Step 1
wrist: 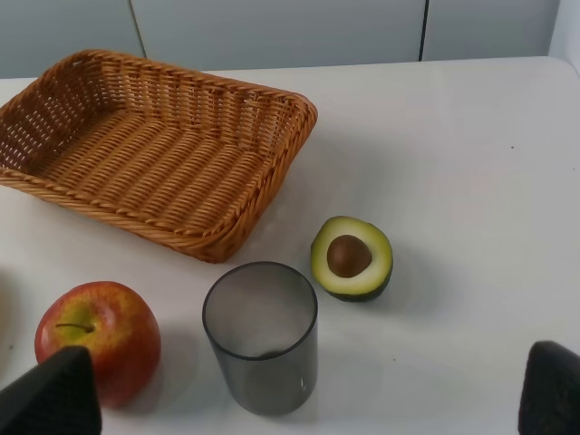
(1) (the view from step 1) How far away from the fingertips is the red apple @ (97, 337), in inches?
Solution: 10.7 inches
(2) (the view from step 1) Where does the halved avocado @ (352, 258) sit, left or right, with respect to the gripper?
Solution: Right
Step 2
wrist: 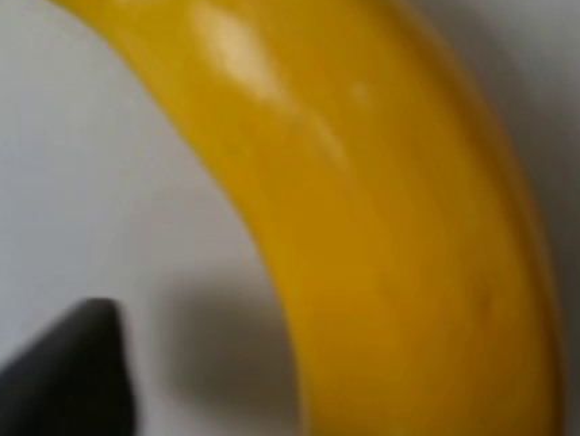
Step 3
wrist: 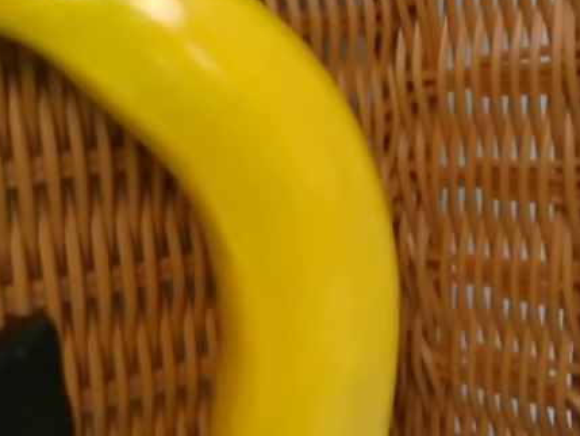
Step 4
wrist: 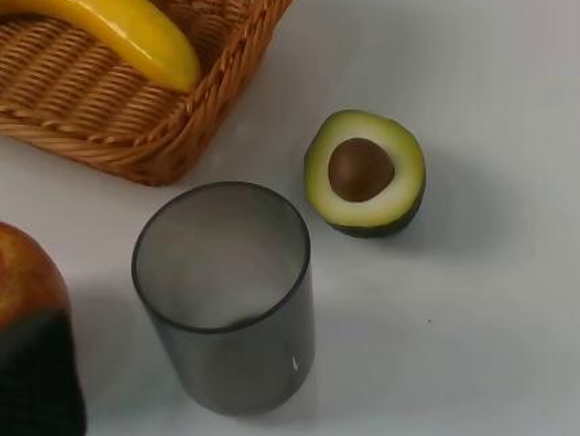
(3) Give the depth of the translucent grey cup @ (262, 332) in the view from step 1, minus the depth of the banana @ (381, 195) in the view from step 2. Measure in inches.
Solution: 12.3 inches
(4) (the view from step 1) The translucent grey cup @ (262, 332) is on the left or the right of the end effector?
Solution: Left
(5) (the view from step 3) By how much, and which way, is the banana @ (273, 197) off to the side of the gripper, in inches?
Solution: 0.8 inches left
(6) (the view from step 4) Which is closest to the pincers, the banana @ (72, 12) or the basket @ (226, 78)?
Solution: The basket
